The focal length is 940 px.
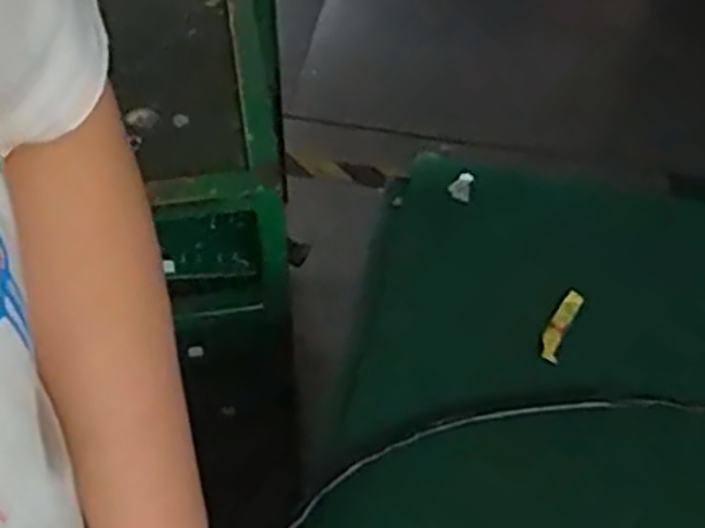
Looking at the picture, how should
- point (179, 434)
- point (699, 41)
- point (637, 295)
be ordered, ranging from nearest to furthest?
point (179, 434), point (637, 295), point (699, 41)

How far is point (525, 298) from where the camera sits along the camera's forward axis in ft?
2.44

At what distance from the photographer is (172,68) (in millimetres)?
699

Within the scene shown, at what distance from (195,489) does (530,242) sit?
396mm

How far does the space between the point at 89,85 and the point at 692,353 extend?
515 mm

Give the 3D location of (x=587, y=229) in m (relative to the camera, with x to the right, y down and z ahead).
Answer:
(0.170, -0.025, 0.705)

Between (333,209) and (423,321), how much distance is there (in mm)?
941

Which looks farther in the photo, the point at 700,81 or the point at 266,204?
the point at 700,81

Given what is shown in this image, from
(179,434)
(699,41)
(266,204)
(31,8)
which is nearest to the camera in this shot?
(31,8)

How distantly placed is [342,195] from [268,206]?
108.7 centimetres

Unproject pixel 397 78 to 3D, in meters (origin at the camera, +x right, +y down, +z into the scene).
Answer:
(0.104, -0.435, 2.247)

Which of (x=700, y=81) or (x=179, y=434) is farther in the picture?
(x=700, y=81)

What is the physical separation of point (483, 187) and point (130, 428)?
40.8 centimetres

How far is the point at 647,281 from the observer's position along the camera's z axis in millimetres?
703

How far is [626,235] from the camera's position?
69.6 cm

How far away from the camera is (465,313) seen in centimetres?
77.1

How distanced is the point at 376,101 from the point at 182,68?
1.55 meters

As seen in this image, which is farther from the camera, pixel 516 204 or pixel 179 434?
pixel 516 204

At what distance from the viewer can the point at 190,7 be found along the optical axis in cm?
73.4

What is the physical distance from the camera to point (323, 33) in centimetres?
225.3

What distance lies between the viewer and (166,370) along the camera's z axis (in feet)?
1.32

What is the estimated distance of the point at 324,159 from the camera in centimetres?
173.9

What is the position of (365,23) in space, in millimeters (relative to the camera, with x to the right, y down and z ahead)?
(28, -571, 2272)
